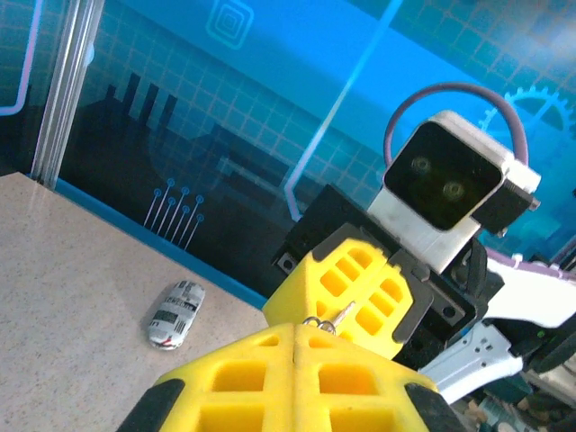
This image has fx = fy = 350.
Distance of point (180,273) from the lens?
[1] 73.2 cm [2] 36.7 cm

1

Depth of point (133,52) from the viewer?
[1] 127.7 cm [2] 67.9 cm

2

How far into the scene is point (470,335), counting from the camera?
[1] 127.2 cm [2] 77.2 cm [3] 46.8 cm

3

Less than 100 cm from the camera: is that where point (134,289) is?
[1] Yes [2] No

1

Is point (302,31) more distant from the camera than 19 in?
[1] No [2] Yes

2

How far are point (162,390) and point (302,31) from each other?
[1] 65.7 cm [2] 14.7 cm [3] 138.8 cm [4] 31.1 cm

1

